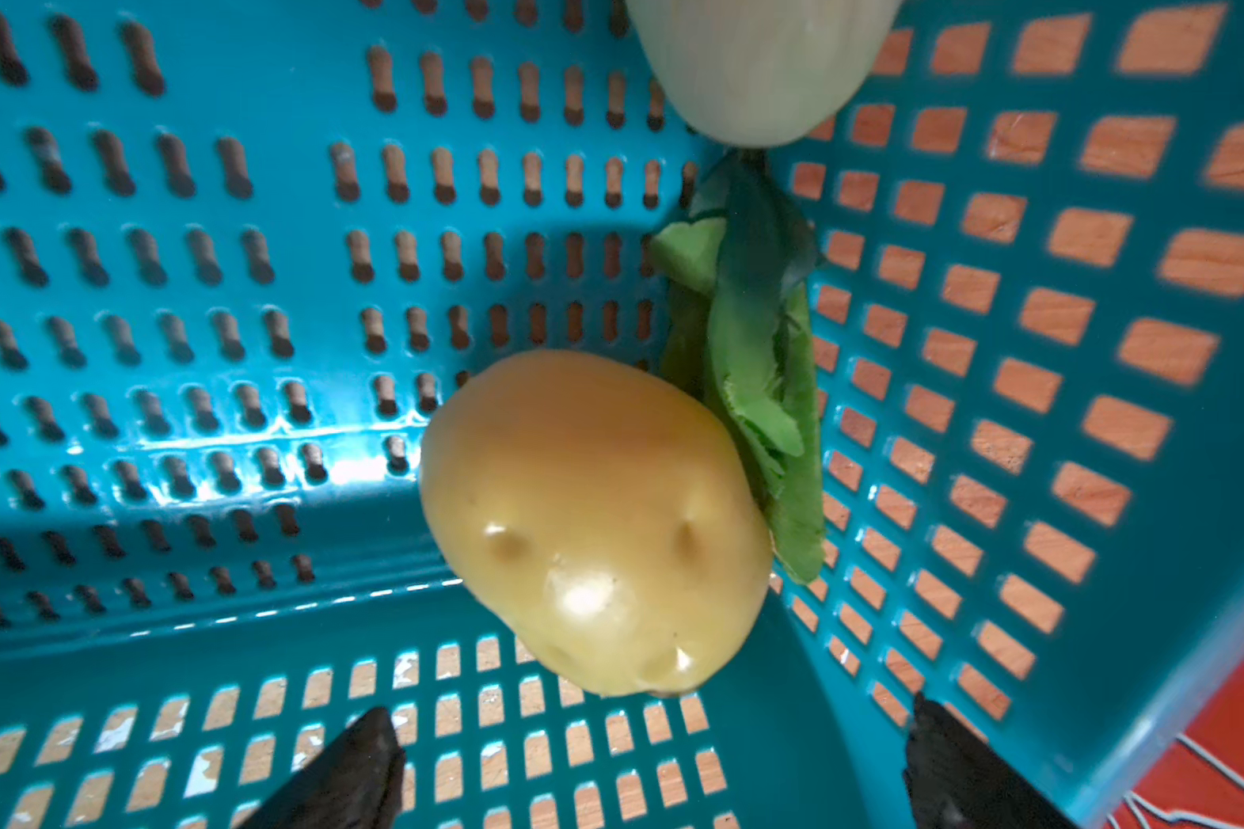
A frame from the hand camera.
For the potato, the width is 8.4 centimeters.
A straight line from the potato @ [590, 510] to the teal basket @ [273, 193] would be 8.4 centimeters long.
The depth at the potato is 10.2 centimeters.
